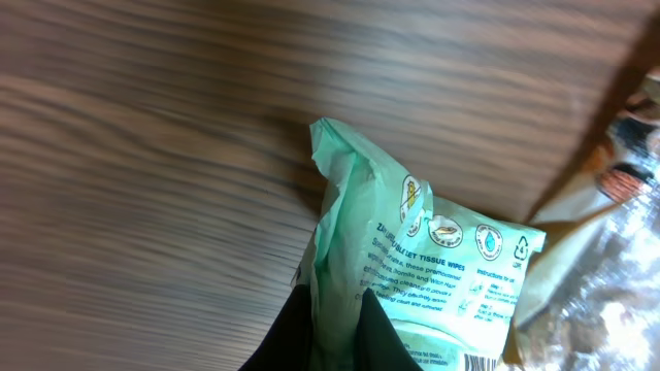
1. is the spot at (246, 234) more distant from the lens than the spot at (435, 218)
Yes.
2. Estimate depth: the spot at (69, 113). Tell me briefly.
In this image, the depth of the spot at (69, 113) is roughly 118 millimetres.
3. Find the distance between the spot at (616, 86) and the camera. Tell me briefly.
The z-distance from the camera to the spot at (616, 86) is 129 millimetres.
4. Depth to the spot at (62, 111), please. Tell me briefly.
From the viewpoint of this photo, the spot at (62, 111) is 118 millimetres away.
